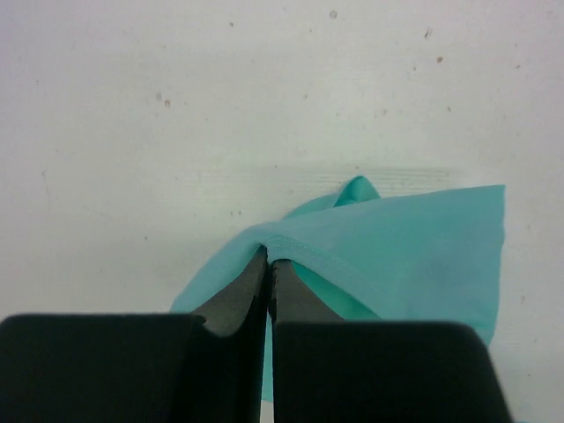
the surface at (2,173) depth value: 34.5 cm.
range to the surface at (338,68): 32.6 cm.
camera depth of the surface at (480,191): 31.4 cm.
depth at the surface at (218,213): 32.9 cm.
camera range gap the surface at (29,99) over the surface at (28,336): 30.5 cm.
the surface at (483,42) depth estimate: 31.8 cm.
